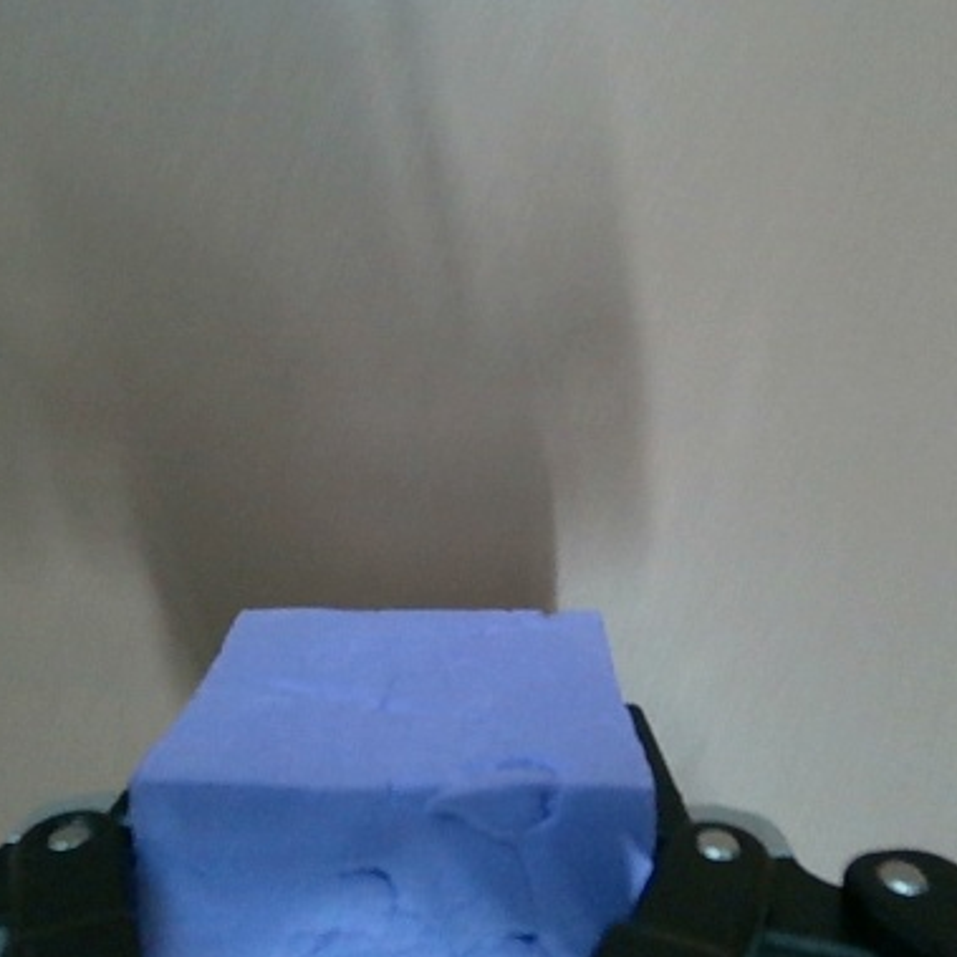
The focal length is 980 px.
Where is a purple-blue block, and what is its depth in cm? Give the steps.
Pixel: (397, 809)
Edge pixels: (132, 808), (652, 808)
Apparent size = 652 − 132 = 520 px
Physical size ≈ 6.0 cm
Depth = focal length × physical size / apparent size = 980 × 6.0 / 520 = 11.3 cm
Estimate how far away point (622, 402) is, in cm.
18.5
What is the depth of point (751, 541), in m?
0.191
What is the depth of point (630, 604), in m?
0.192
